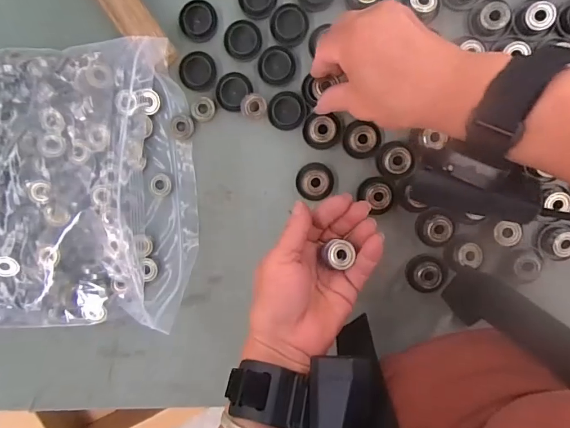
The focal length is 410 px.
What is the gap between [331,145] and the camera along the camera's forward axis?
0.348 meters

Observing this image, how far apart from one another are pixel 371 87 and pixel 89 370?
36.1 centimetres

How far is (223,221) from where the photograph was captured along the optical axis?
0.363m

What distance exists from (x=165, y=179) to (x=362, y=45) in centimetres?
19.9

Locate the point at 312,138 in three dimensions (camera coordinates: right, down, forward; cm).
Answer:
(2.2, -6.4, 34.4)

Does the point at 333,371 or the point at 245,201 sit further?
the point at 245,201

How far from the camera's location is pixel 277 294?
28.2 cm

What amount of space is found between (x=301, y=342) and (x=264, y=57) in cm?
22.8

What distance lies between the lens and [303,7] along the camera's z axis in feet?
1.105

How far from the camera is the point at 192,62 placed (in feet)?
1.108

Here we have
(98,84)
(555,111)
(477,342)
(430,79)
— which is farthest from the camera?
(98,84)

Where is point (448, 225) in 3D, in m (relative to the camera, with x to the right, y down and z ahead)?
(0.135, 0.009, 0.353)

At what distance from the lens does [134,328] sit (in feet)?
1.264

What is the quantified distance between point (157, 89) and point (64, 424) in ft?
3.495

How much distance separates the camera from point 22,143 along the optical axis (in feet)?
0.997

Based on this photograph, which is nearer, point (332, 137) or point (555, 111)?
point (555, 111)

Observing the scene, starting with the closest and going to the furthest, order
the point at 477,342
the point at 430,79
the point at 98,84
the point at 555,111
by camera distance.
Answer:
the point at 555,111 → the point at 430,79 → the point at 477,342 → the point at 98,84

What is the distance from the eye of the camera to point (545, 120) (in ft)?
0.695

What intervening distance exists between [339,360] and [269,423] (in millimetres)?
59

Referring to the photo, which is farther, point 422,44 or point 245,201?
point 245,201

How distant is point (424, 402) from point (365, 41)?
221mm

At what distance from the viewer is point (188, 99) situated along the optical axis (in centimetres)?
34.2

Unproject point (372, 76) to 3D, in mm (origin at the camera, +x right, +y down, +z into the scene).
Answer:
(53, -85, 253)
